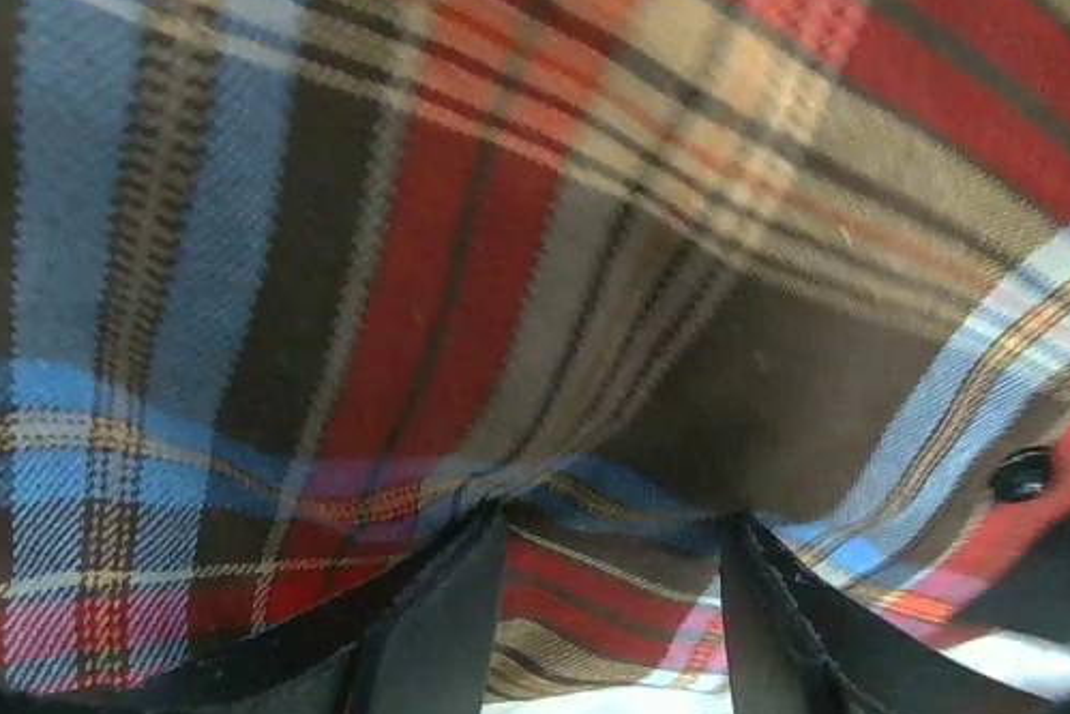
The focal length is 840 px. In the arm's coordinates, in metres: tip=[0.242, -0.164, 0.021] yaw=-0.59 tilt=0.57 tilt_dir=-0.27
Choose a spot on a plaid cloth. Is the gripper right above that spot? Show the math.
Plaid cloth: pixel (635, 224)
Going straight down, the gripper lands at: (606, 523)
Error right in the picture ≈ 0.000 m
Error up in the picture ≈ 0.063 m
Picture right, in the arm's axes = (cos(yaw), sin(yaw)) = (cos(-0.59), sin(-0.59)) = (0.831, -0.556)
Picture up, in the arm's axes = (-sin(yaw), cos(yaw)) = (0.556, 0.831)
Move = error right · picture right + error up · picture up = 0.000 · (0.831, -0.556) + 0.063 · (0.556, 0.831) = (0.035, 0.052) m
New position = tip + move = (0.242, -0.164) + (0.035, 0.052) = (0.277, -0.112) m
Distance to move = √(0.035² + 0.052²) = 0.063 m
Lined up (within 0.02 m)? 0.063 ≥ 0.02, so no
